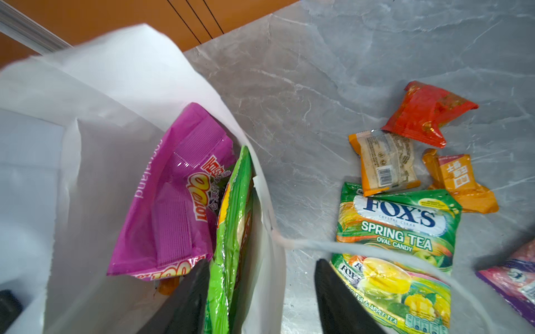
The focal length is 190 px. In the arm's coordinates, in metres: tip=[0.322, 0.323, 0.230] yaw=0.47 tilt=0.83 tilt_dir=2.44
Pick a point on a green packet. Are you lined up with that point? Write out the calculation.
Green packet: pixel (236, 204)
Going straight down, the gripper lands at: (315, 236)
Gap right in the image ≈ -0.025 m
Gap up in the image ≈ 0.032 m
Image right, in the arm's axes = (cos(yaw), sin(yaw)) = (cos(0.47), sin(0.47)) = (0.892, 0.453)
Image up, in the arm's axes = (-sin(yaw), cos(yaw)) = (-0.453, 0.892)
Move = gap right × image right + gap up × image up = -0.025 × (0.892, 0.453) + 0.032 × (-0.453, 0.892) = (-0.037, 0.017) m
Goal = tip + move = (0.322, 0.323) + (-0.037, 0.017) = (0.285, 0.340) m
Length of the move = √((-0.037)² + 0.017²) = 0.041 m
Lined up (within 0.02 m)? 0.041 ≥ 0.02, so no
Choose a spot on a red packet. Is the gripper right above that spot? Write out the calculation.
Red packet: pixel (432, 106)
Going straight down, the gripper lands at: (315, 236)
Gap right in the image ≈ 0.159 m
Gap up in the image ≈ 0.148 m
Image right, in the arm's axes = (cos(yaw), sin(yaw)) = (cos(0.47), sin(0.47)) = (0.892, 0.453)
Image up, in the arm's axes = (-sin(yaw), cos(yaw)) = (-0.453, 0.892)
Move = gap right × image right + gap up × image up = 0.159 × (0.892, 0.453) + 0.148 × (-0.453, 0.892) = (0.075, 0.204) m
Goal = tip + move = (0.322, 0.323) + (0.075, 0.204) = (0.397, 0.527) m
Length of the move = √(0.075² + 0.204²) = 0.217 m
Lined up (within 0.02 m)? 0.217 ≥ 0.02, so no
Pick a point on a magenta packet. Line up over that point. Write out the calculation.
Magenta packet: pixel (168, 232)
Going straight down, the gripper lands at: (315, 236)
Gap right in the image ≈ -0.077 m
Gap up in the image ≈ 0.014 m
Image right, in the arm's axes = (cos(yaw), sin(yaw)) = (cos(0.47), sin(0.47)) = (0.892, 0.453)
Image up, in the arm's axes = (-sin(yaw), cos(yaw)) = (-0.453, 0.892)
Move = gap right × image right + gap up × image up = -0.077 × (0.892, 0.453) + 0.014 × (-0.453, 0.892) = (-0.075, -0.022) m
Goal = tip + move = (0.322, 0.323) + (-0.075, -0.022) = (0.247, 0.301) m
Length of the move = √((-0.075)² + (-0.022)²) = 0.078 m
Lined up to begin with (within 0.02 m)? 0.078 ≥ 0.02, so no
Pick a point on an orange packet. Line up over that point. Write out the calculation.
Orange packet: pixel (450, 169)
Going straight down, the gripper lands at: (315, 236)
Gap right in the image ≈ 0.171 m
Gap up in the image ≈ 0.076 m
Image right, in the arm's axes = (cos(yaw), sin(yaw)) = (cos(0.47), sin(0.47)) = (0.892, 0.453)
Image up, in the arm's axes = (-sin(yaw), cos(yaw)) = (-0.453, 0.892)
Move = gap right × image right + gap up × image up = 0.171 × (0.892, 0.453) + 0.076 × (-0.453, 0.892) = (0.118, 0.145) m
Goal = tip + move = (0.322, 0.323) + (0.118, 0.145) = (0.440, 0.468) m
Length of the move = √(0.118² + 0.145²) = 0.187 m
Lined up to begin with (within 0.02 m)? 0.187 ≥ 0.02, so no
